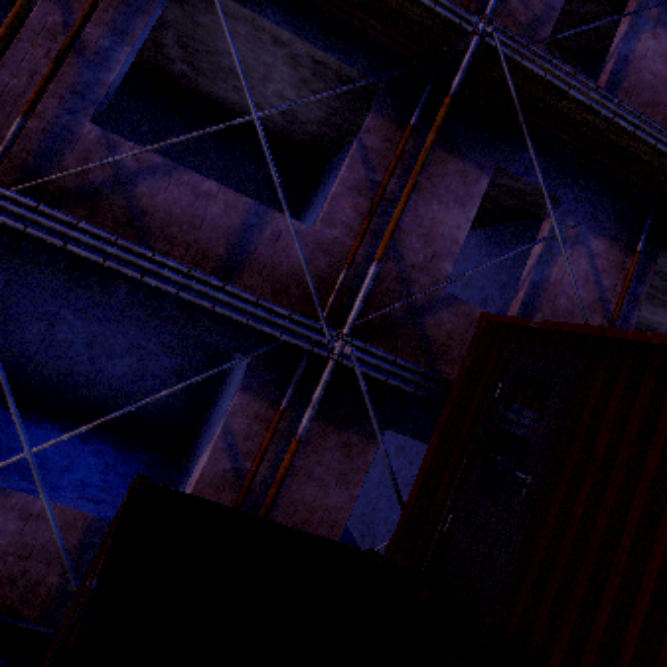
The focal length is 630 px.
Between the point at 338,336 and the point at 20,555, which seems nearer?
the point at 338,336

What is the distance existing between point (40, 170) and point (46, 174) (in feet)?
0.24

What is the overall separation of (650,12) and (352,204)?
19.7 feet

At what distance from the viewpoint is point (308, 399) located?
8462mm

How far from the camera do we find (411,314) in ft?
28.3

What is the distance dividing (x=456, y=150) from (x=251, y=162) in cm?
841

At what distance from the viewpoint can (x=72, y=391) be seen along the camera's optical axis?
617 inches

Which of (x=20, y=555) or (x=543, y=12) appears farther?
(x=543, y=12)

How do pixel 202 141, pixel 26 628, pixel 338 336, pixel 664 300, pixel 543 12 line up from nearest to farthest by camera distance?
pixel 338 336 → pixel 26 628 → pixel 543 12 → pixel 664 300 → pixel 202 141

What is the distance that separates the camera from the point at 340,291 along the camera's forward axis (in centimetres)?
841

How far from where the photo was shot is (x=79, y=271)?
785cm

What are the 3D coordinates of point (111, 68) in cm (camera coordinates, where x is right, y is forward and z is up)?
(-262, 769, 321)

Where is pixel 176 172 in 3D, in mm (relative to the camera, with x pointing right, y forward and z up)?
(-1877, 7928, 2011)

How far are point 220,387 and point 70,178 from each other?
8412 mm

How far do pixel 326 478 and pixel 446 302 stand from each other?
2748 millimetres

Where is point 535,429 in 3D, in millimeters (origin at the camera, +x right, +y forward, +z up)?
(1608, 4970, -737)

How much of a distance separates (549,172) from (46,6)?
6.83m

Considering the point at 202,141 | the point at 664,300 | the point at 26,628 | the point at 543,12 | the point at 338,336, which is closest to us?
the point at 338,336

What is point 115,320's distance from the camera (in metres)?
15.7

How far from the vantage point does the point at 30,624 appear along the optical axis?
7.89 m

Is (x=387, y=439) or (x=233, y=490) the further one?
(x=387, y=439)

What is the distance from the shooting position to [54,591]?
8129 mm

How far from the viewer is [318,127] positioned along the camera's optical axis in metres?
13.0
